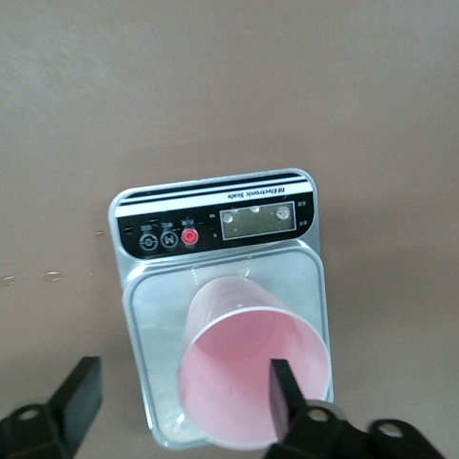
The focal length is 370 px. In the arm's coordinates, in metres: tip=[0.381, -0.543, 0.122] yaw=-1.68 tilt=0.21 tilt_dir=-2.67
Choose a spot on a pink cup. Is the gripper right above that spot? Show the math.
Pink cup: at (253, 373)
Going straight down, the gripper lands at: (182, 339)
Gap right in the image ≈ 0.048 m
Gap up in the image ≈ -0.053 m
Image right, in the arm's axes = (cos(yaw), sin(yaw)) = (cos(-1.68), sin(-1.68)) = (-0.109, -0.994)
Image up, in the arm's axes = (-sin(yaw), cos(yaw)) = (0.994, -0.109)
Move = gap right × image right + gap up × image up = 0.048 × (-0.109, -0.994) + (-0.053) × (0.994, -0.109) = (-0.058, -0.042) m
New position = tip + move = (0.381, -0.543) + (-0.058, -0.042) = (0.323, -0.585) m
Distance to move = √((-0.058)² + (-0.042)²) = 0.072 m
Lined up (within 0.02 m)? 0.072 ≥ 0.02, so no
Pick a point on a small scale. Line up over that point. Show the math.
Small scale: at (215, 225)
Going straight down, the gripper lands at: (182, 339)
Gap right in the image ≈ 0.030 m
Gap up in the image ≈ 0.038 m
Image right, in the arm's axes = (cos(yaw), sin(yaw)) = (cos(-1.68), sin(-1.68)) = (-0.109, -0.994)
Image up, in the arm's axes = (-sin(yaw), cos(yaw)) = (0.994, -0.109)
Move = gap right × image right + gap up × image up = 0.030 × (-0.109, -0.994) + 0.038 × (0.994, -0.109) = (0.035, -0.034) m
New position = tip + move = (0.381, -0.543) + (0.035, -0.034) = (0.416, -0.577) m
Distance to move = √(0.035² + (-0.034)²) = 0.049 m
Already lined up (within 0.02 m)? 0.049 ≥ 0.02, so no
